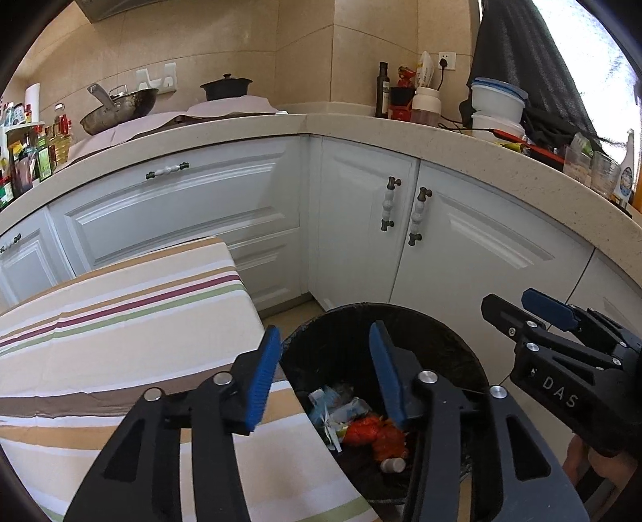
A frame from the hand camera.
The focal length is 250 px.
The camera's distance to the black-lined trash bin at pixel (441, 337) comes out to 13 in.
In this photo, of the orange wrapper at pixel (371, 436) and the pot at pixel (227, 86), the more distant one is the pot.
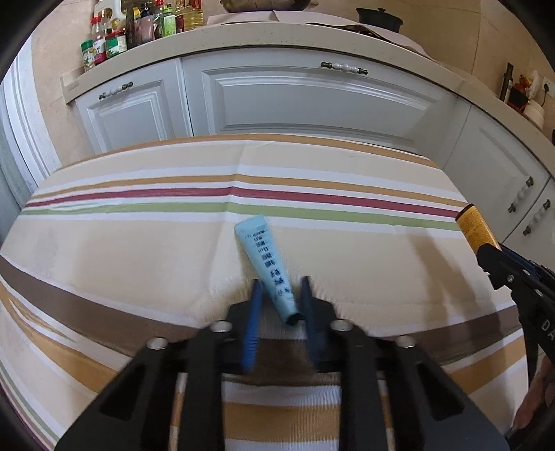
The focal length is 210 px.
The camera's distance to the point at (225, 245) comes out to 6 in.
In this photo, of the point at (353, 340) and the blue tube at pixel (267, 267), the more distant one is the blue tube at pixel (267, 267).
